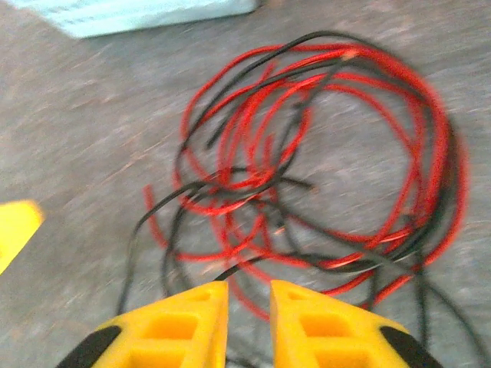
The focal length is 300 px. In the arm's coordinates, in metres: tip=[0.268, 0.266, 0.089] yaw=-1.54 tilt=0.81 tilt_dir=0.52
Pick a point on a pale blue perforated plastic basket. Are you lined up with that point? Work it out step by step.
Pale blue perforated plastic basket: pixel (80, 18)
Going straight down, the gripper lands at: (310, 278)
Offset right in the image ≈ -0.169 m
Offset up in the image ≈ 0.199 m
Image right, in the arm's axes = (cos(yaw), sin(yaw)) = (cos(-1.54), sin(-1.54)) = (0.031, -1.000)
Image up, in the arm's axes = (-sin(yaw), cos(yaw)) = (1.000, 0.031)
Move = offset right × image right + offset up × image up = -0.169 × (0.031, -1.000) + 0.199 × (1.000, 0.031) = (0.194, 0.175) m
New position = tip + move = (0.268, 0.266) + (0.194, 0.175) = (0.462, 0.441) m
Distance to move = √(0.194² + 0.175²) = 0.261 m
Lined up (within 0.02 m)? 0.261 ≥ 0.02, so no
